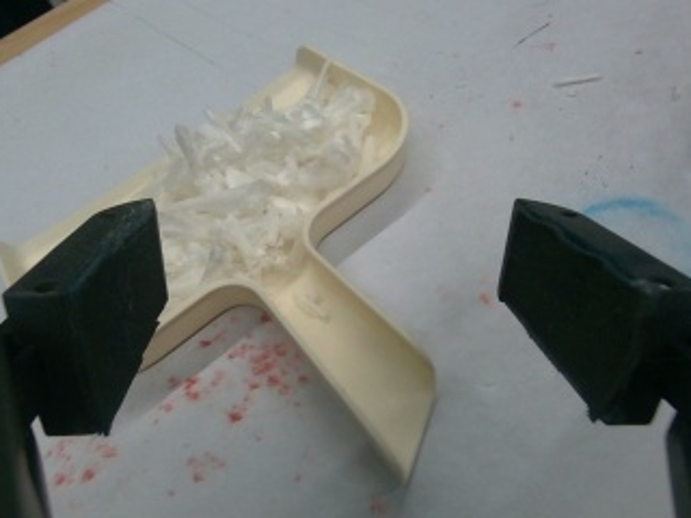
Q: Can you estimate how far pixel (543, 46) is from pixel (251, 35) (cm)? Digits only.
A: 16.6
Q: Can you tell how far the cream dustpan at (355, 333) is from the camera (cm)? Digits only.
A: 16.5
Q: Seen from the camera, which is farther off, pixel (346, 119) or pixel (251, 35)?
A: pixel (251, 35)
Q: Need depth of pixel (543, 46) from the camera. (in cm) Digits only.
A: 23.4
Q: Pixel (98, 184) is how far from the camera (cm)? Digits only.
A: 23.3
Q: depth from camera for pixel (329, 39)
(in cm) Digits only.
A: 27.0
